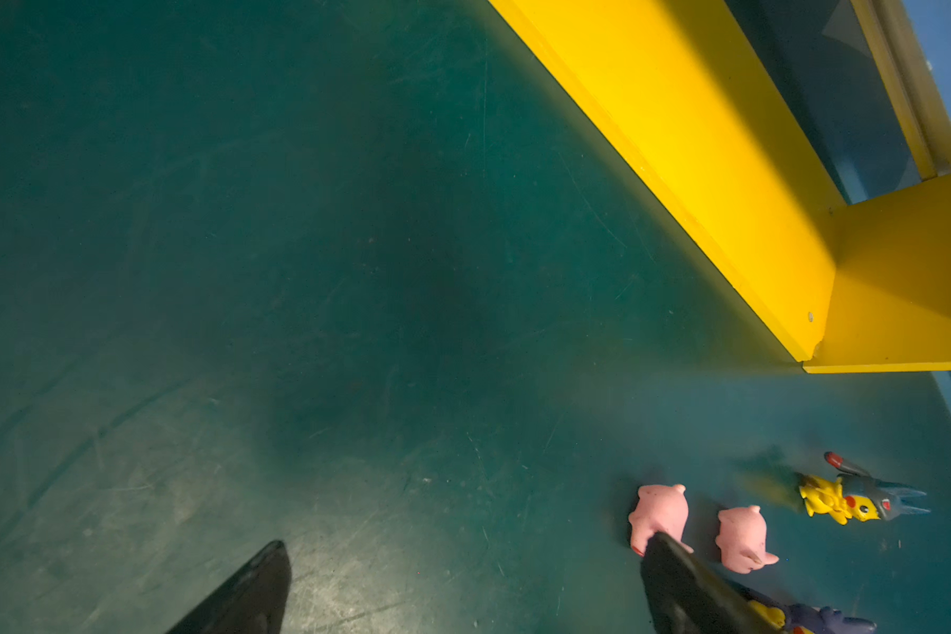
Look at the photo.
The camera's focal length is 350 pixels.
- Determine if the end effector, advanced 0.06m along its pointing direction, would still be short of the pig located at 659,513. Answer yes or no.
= yes
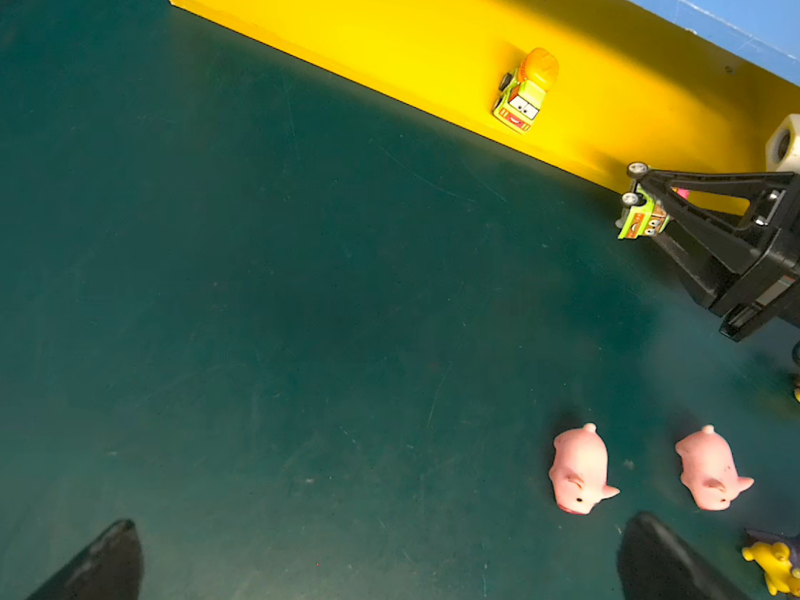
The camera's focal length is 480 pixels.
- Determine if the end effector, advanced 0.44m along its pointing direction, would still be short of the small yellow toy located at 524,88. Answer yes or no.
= no
